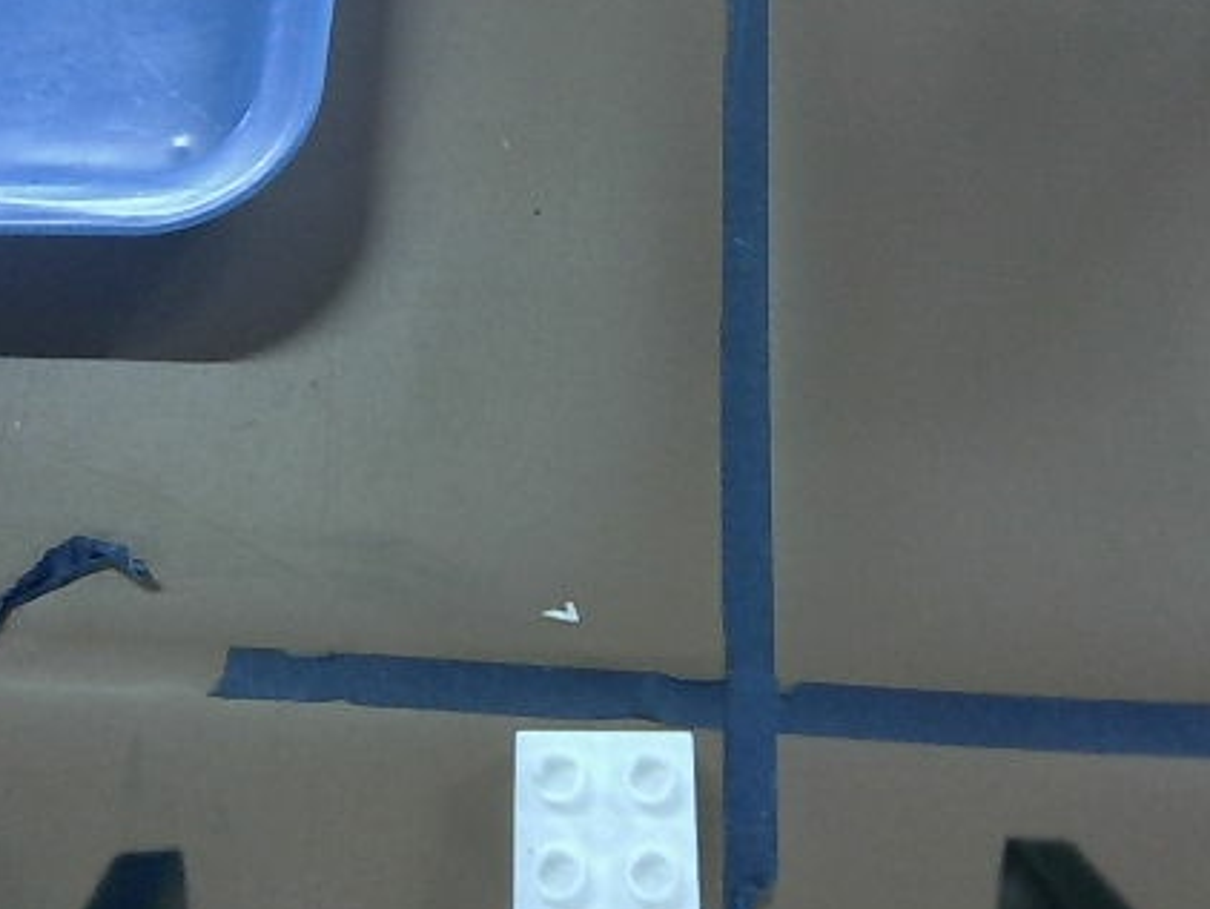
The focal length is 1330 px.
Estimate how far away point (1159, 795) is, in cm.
24.4
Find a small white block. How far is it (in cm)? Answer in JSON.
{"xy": [606, 801], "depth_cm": 23.1}
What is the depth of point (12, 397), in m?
0.290
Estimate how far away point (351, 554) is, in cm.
27.2
